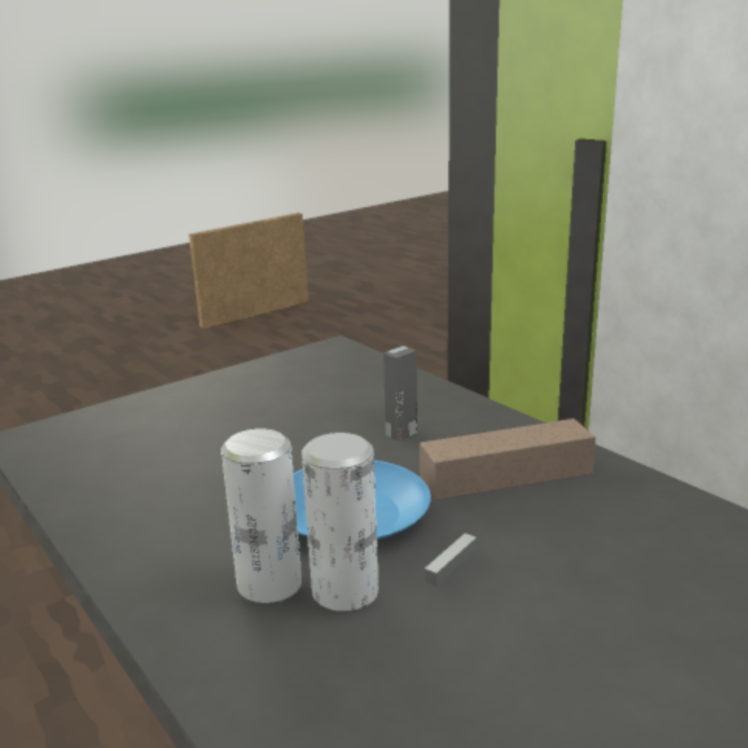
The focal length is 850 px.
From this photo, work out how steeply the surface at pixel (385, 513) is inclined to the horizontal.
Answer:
0 degrees
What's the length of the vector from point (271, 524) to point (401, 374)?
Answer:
12.2 inches
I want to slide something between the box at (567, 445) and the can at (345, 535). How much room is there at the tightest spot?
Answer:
5.5 inches
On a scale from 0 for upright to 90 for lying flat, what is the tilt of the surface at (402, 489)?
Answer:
59 degrees
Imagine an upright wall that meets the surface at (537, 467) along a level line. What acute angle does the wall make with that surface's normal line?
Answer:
90 degrees
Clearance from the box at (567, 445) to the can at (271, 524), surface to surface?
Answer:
6.7 inches
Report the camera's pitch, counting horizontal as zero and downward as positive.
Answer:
22 degrees
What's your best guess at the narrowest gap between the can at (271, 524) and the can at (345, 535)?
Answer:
0.4 inches
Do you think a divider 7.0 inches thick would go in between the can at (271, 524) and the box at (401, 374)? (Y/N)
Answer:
Y
